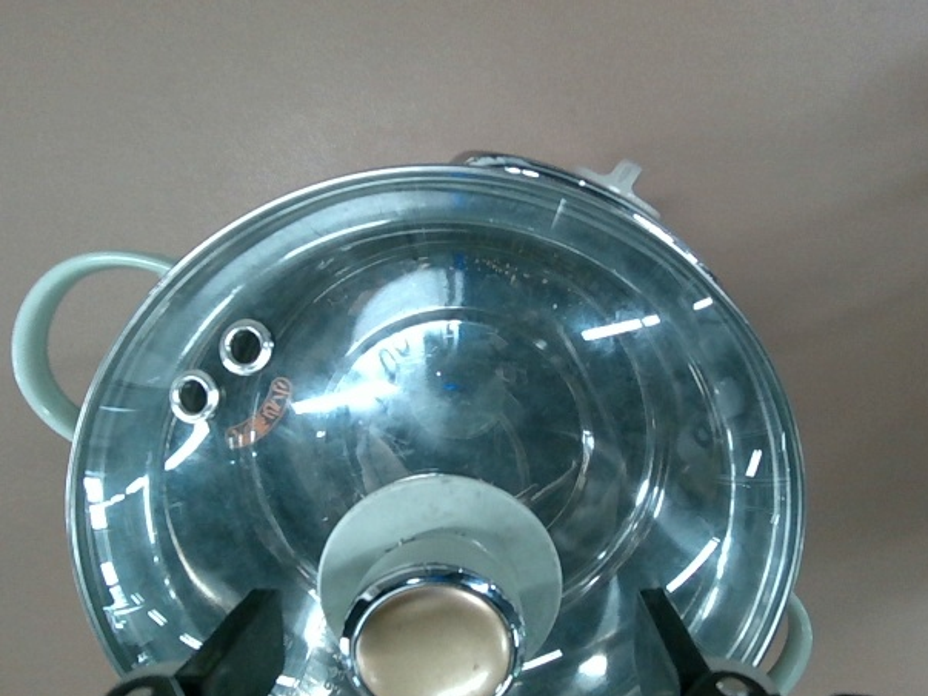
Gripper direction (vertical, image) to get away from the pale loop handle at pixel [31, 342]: down.
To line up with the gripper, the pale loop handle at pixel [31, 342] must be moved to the right in this image.
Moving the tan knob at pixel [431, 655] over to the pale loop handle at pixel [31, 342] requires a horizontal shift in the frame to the left.
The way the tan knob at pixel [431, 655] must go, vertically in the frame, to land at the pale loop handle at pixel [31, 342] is up.
